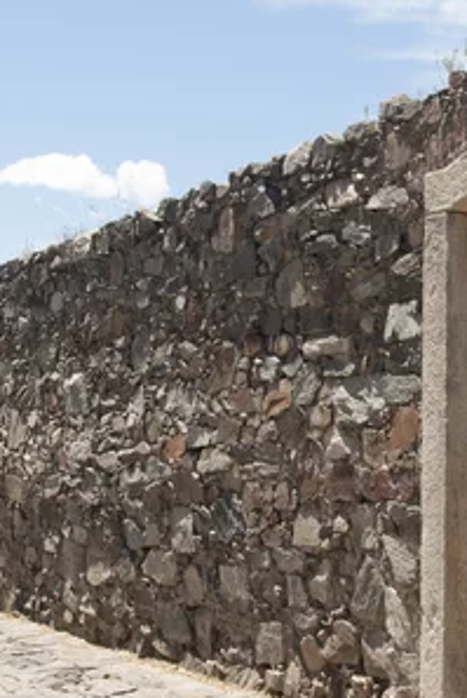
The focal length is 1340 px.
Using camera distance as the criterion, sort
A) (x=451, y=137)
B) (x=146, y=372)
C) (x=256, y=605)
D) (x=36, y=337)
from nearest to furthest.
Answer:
(x=451, y=137) → (x=256, y=605) → (x=146, y=372) → (x=36, y=337)

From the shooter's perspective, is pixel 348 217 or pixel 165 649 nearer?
pixel 348 217

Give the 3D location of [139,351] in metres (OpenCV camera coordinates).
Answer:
(-0.58, 0.01, 8.28)

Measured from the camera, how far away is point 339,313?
20.7ft

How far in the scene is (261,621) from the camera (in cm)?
688

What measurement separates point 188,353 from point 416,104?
2.39 meters

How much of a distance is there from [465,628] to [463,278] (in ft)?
4.75

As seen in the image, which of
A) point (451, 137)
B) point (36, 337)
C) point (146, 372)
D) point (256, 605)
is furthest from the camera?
point (36, 337)

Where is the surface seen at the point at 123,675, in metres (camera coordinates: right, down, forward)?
(-0.62, 1.83, 7.50)

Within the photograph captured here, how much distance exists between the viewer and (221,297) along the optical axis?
7361mm

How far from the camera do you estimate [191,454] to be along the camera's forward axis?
25.1 ft

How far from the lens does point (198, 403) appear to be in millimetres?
7583

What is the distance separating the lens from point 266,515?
22.6 feet

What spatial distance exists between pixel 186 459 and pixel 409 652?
2334mm

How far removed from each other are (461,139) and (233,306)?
2.05 metres

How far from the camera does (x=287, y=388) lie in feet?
22.0

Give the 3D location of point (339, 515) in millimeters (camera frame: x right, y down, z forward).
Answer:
(496, 782, 6260)

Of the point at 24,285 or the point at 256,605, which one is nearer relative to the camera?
the point at 256,605

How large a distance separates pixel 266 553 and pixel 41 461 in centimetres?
319

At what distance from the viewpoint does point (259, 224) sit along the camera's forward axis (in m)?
7.00

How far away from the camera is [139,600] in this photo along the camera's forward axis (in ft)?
26.8

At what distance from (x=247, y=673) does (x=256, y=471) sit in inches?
41.7
